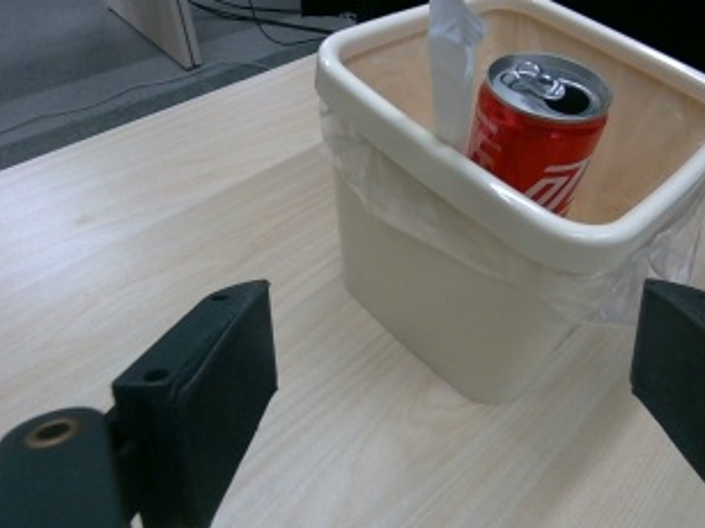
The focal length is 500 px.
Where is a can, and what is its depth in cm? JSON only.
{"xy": [533, 132], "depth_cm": 20.1}
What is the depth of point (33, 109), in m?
1.40
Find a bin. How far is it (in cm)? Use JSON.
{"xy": [471, 299], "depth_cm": 22.4}
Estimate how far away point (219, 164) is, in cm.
38.7
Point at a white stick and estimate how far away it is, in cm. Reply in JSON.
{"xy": [453, 63], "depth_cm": 15.2}
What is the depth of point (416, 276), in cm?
24.5
